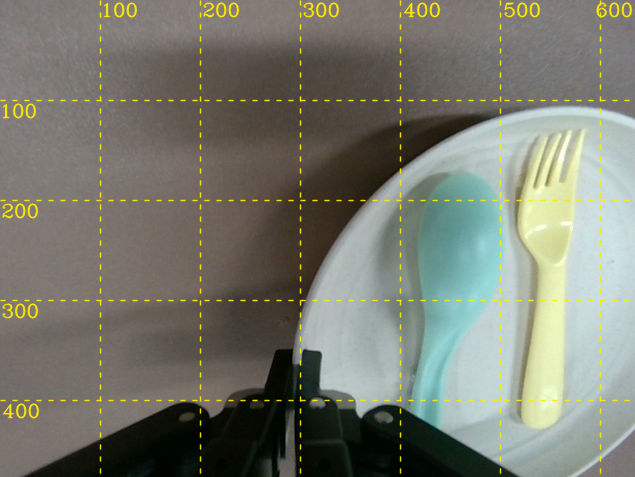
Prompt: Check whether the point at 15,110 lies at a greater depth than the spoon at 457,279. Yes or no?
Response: No.

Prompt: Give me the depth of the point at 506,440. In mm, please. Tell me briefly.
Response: Somewhere near 217 mm.

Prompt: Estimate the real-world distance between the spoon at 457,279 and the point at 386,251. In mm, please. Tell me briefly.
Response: I'd say 30 mm.

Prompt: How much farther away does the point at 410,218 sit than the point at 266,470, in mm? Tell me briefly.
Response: About 60 mm.

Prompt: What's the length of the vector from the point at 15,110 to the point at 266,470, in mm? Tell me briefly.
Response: Close to 133 mm.

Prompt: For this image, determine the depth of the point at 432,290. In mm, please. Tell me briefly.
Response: I'd say 165 mm.

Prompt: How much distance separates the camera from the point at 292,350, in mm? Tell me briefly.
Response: 155 mm from the camera.

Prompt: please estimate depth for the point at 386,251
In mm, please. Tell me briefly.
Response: I'd estimate 168 mm.

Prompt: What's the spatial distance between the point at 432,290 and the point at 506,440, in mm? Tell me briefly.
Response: It's about 119 mm.

